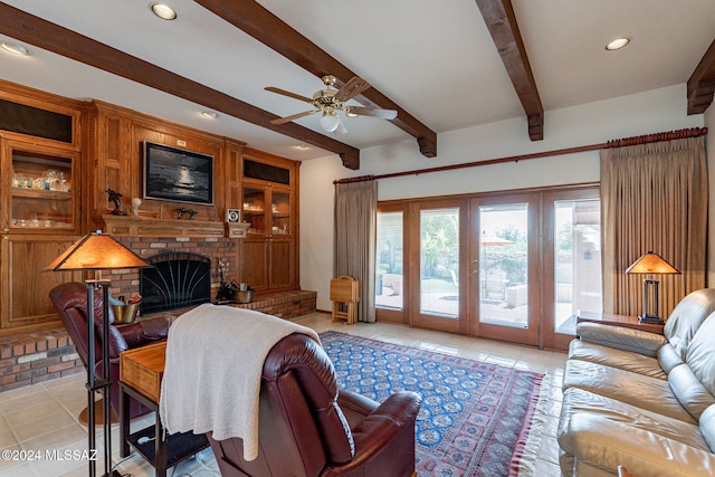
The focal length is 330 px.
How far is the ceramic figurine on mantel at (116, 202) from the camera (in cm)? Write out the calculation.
Edges: (113, 189), (118, 215)
Physical size: about 30.9 cm
Apparent size = sqrt((118 - 113)^2 + (215 - 189)^2) = 26 px
Depth = focal length * physical size / apparent size = 330 * 30.9 / 26 = 392.2 cm
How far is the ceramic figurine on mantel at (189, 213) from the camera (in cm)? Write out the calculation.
Edges: (177, 212), (198, 213)
Physical size: about 29.6 cm
Apparent size = sqrt((198 - 177)^2 + (213 - 212)^2) = 21 px
Depth = focal length * physical size / apparent size = 330 * 29.6 / 21 = 465.1 cm
